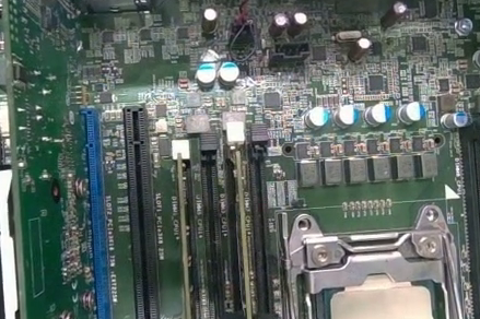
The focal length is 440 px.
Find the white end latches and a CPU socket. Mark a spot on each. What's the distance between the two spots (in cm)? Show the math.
White end latches: at (234, 129), depth ≈ 16.6 cm
CPU socket: at (378, 305), depth ≈ 17.9 cm
Offset across the image ≈ 9.4 cm
Depth offset = 17.9 - 16.6 = 1.3 cm
Straight-line distance = √(offset across the image² + depth offset²) = √(9.4² + 1.3²) = 9.5 cm
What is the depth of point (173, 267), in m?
0.181
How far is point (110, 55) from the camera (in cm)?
18.3
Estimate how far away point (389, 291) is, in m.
0.179
